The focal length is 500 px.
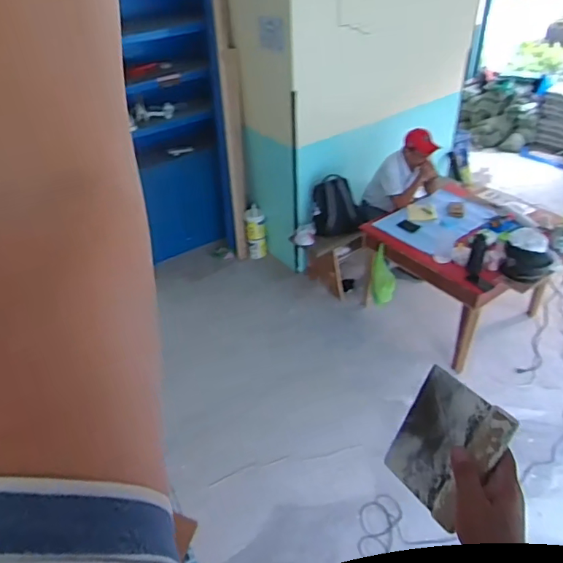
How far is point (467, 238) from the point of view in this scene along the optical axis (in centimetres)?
272.3

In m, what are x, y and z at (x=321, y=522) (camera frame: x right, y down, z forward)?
(0.205, 1.221, 2.532)

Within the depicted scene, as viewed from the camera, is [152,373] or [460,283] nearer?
[152,373]

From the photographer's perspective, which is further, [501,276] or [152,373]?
[501,276]

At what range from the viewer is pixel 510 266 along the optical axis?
8.679ft

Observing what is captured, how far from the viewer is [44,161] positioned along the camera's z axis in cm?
18.4

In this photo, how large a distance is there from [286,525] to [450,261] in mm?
1680

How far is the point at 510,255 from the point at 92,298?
2.791 meters

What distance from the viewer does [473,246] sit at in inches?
106.12

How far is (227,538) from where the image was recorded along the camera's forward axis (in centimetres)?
263.0

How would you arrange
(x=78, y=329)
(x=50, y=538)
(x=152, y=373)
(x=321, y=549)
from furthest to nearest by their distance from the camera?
1. (x=321, y=549)
2. (x=152, y=373)
3. (x=78, y=329)
4. (x=50, y=538)

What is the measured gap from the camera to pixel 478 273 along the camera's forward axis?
2.723 m

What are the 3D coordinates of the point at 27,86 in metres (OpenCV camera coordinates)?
(-0.088, -0.068, 0.174)

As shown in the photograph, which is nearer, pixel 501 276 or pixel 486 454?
pixel 486 454

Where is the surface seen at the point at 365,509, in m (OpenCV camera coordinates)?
(0.412, 1.126, 2.468)

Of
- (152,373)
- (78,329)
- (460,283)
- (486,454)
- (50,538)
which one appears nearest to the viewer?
(50,538)

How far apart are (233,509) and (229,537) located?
0.139 m

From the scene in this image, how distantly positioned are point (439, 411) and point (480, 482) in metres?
0.087

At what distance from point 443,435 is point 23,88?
53.8cm

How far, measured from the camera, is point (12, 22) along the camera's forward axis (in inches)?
6.52

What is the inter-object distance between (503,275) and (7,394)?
2817mm

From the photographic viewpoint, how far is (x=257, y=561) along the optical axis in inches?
99.69

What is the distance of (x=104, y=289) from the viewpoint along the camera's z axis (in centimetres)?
21.0
